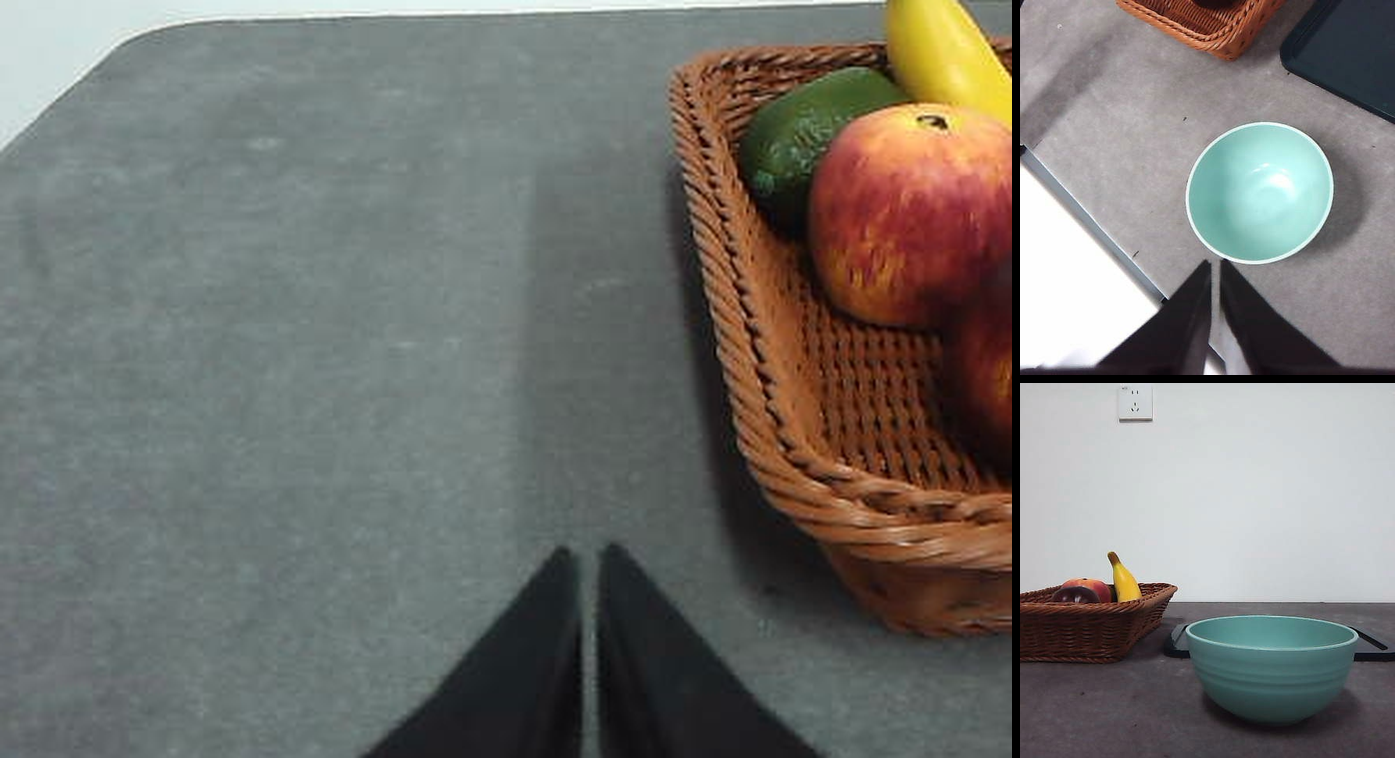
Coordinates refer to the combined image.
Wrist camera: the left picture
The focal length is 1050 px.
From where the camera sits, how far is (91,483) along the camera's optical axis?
1.059ft

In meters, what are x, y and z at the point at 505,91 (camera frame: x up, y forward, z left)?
(0.160, 0.579, 0.001)

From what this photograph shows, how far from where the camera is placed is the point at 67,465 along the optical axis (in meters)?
0.329

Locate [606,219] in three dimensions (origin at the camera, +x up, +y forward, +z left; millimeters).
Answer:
(68, 443, -43)

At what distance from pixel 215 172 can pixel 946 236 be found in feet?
1.099

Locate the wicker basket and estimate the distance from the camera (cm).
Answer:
(918, 530), 20.2 cm

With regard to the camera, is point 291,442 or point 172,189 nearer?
point 291,442

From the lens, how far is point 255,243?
441 millimetres

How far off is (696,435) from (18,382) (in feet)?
0.740

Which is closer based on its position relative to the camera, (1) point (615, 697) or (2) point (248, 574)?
(1) point (615, 697)

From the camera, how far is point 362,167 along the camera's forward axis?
498mm

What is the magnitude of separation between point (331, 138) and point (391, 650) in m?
0.332

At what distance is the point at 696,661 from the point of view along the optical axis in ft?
0.305

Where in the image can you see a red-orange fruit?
(918, 208)

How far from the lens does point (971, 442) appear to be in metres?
0.281

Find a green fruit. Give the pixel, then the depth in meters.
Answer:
(810, 131), 0.370 meters

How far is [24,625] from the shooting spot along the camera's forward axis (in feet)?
0.916

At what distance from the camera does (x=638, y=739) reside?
9.0 cm

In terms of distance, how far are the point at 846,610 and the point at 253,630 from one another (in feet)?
0.489

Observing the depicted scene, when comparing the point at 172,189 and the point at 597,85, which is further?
the point at 597,85
